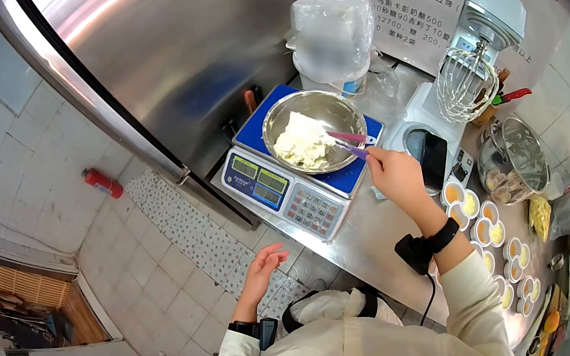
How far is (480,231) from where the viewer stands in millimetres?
470

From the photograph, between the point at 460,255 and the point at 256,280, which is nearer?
the point at 460,255

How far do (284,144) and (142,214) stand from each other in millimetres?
1492

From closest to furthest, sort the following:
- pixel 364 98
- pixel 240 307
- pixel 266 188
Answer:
pixel 240 307
pixel 266 188
pixel 364 98

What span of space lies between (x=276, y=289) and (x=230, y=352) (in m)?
0.94

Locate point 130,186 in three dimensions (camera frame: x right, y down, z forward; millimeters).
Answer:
(-1252, 47, 1554)

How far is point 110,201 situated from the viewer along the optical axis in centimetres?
151.3

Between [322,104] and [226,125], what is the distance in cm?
25.7

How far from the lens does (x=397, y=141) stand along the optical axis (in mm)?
586

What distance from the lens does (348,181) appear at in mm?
483

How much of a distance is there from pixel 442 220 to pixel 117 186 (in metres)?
2.05

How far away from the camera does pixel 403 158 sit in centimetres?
31.2

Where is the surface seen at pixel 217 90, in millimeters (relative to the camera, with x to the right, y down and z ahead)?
(-188, -250, 594)

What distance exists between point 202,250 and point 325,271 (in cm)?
77.5

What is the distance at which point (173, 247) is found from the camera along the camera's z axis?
1362mm

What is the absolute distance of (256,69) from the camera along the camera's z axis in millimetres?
609

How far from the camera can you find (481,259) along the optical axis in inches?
8.86

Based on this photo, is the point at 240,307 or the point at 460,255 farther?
the point at 240,307

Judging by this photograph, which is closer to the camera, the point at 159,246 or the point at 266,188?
the point at 266,188

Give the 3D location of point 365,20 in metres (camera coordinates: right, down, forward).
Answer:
(0.159, -0.315, 0.355)

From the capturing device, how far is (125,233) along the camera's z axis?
4.676 feet

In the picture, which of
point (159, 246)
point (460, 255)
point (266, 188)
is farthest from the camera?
point (159, 246)

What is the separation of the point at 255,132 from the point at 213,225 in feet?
3.27
